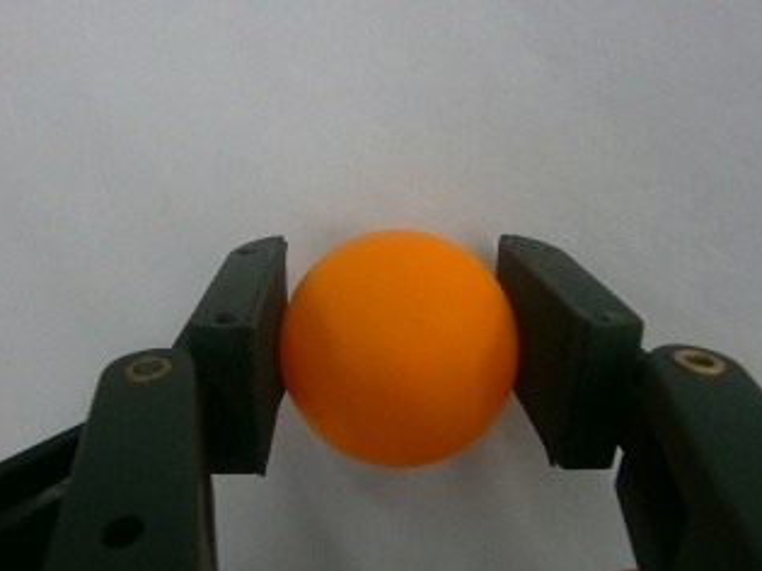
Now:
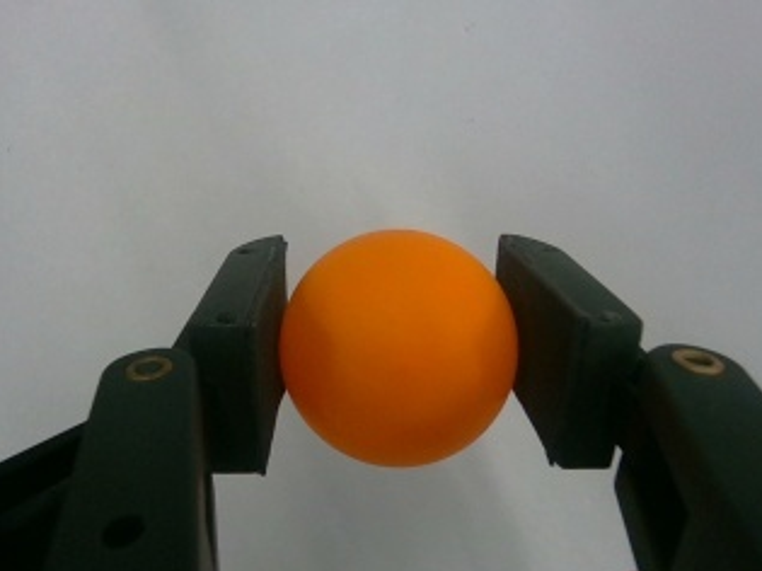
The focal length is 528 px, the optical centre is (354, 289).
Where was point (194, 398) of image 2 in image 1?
on the gripper
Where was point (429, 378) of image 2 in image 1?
moved
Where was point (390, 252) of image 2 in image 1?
moved
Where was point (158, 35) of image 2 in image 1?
out of view
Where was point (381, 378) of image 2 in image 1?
moved
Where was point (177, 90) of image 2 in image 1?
out of view
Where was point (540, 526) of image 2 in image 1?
out of view
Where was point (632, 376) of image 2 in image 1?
on the gripper
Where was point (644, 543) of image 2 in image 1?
on the gripper
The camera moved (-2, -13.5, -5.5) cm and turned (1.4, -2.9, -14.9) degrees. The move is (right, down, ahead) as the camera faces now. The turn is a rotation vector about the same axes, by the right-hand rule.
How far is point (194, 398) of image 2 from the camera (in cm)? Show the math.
Same point in image 1: it moves with the camera, so can't triangulate
Estimated depth ≈ 6.8 cm
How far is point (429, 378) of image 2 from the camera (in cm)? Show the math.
Same point in image 1: it moved, so can't triangulate
Estimated depth ≈ 8.7 cm
